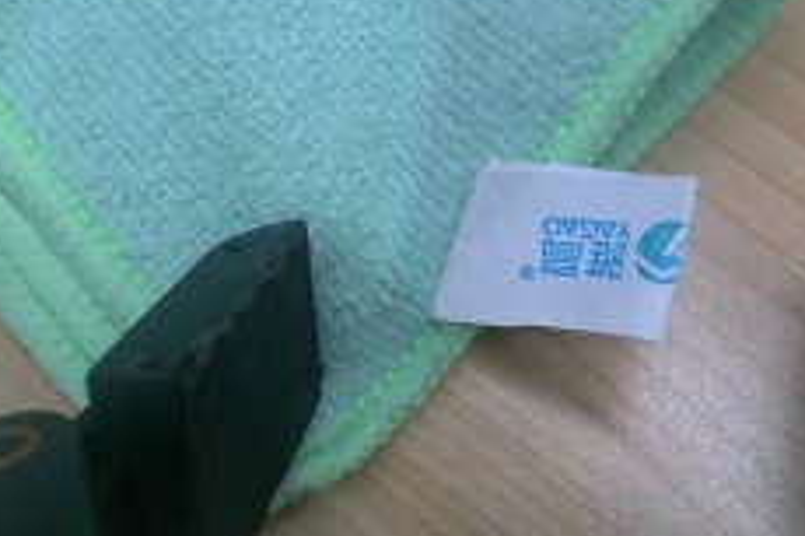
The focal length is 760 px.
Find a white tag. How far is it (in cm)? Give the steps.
Location: (565, 250)
Edges: (456, 238), (679, 259)
Size in pixels = √((679 - 456)² + (259 - 238)²) = 224 px
True size ≈ 2.7 cm
Depth = focal length · true size / size in pixels = 760 · 2.7 / 224 = 9.2 cm
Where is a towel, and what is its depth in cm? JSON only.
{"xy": [176, 26], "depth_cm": 11.0}
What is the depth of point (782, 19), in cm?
13.1
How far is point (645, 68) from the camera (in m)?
0.094
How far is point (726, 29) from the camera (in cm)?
11.3
